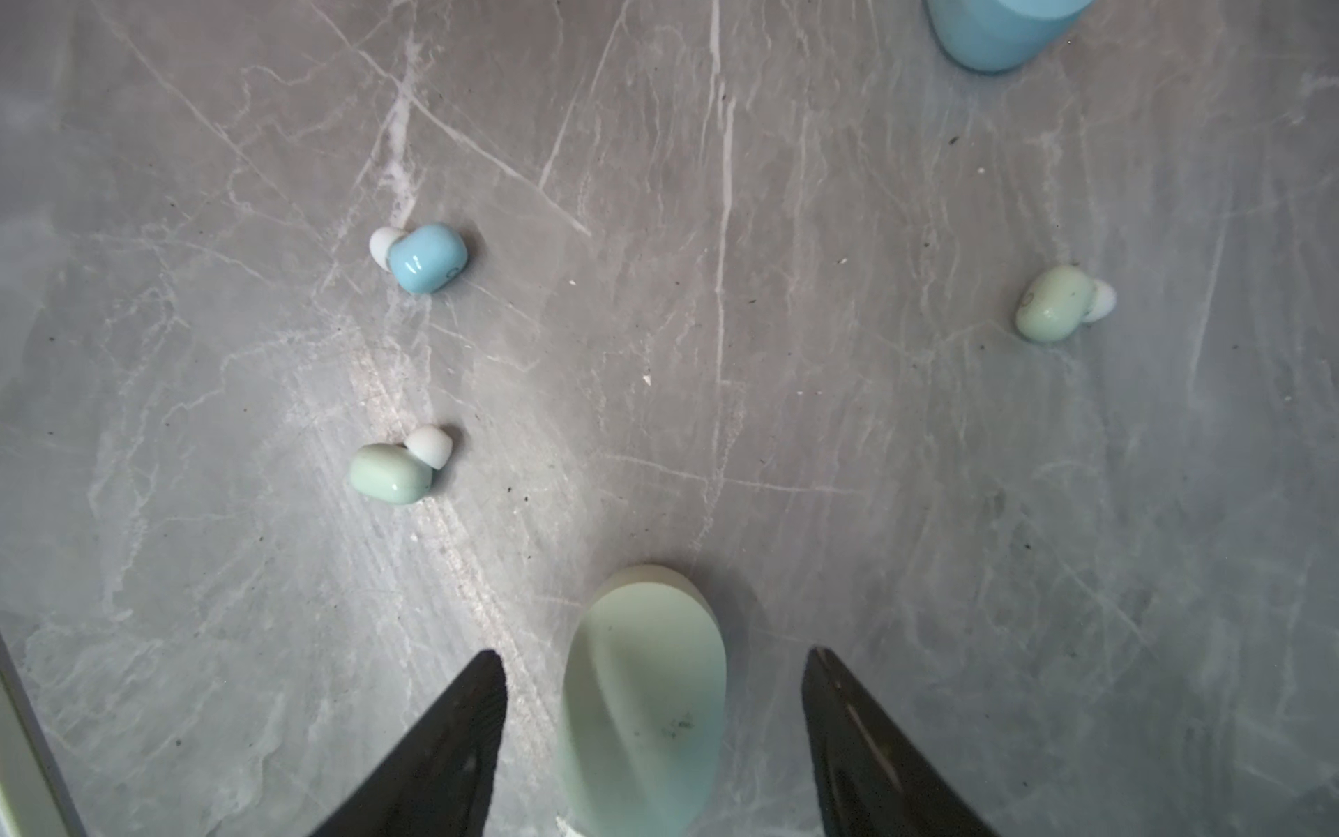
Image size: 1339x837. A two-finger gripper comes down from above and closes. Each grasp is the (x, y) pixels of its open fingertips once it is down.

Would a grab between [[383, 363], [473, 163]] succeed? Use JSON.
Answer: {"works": true}

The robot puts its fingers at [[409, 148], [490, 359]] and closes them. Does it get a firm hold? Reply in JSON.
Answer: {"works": true}

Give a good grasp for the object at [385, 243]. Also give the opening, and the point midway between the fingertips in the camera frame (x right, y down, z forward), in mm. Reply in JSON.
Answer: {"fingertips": [[425, 338], [427, 197]], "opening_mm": 40, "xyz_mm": [-69, -39, 141]}

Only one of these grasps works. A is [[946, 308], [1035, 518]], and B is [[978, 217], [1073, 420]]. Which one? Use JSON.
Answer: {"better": "B", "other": "misses"}

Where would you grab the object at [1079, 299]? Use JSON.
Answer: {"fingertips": [[1020, 242], [1080, 368]]}

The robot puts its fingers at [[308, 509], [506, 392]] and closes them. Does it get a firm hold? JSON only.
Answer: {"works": true}

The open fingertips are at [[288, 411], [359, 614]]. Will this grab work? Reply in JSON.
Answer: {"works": false, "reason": "misses"}

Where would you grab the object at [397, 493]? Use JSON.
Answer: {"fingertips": [[391, 400], [437, 535]]}

